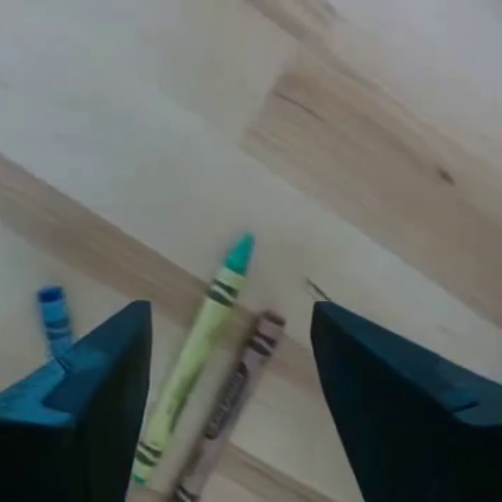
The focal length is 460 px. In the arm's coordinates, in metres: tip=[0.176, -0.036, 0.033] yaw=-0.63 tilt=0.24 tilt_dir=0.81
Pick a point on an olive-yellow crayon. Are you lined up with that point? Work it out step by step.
Olive-yellow crayon: pixel (205, 342)
Spot straight below the gripper: (229, 287)
Error right in the image ≈ -0.008 m
Error up in the image ≈ -0.018 m
Image right, in the arm's axes = (cos(yaw), sin(yaw)) = (cos(-0.63), sin(-0.63)) = (0.808, -0.589)
Image up, in the arm's axes = (-sin(yaw), cos(yaw)) = (0.589, 0.808)
Move = error right × image right + error up × image up = -0.008 × (0.808, -0.589) + (-0.018) × (0.589, 0.808) = (-0.017, -0.010) m
Goal = tip + move = (0.176, -0.036) + (-0.017, -0.010) = (0.159, -0.046) m
Distance to move = √((-0.017)² + (-0.010)²) = 0.01972 m
Lined up (within 0.02 m)? 0.01972 < 0.02, so yes
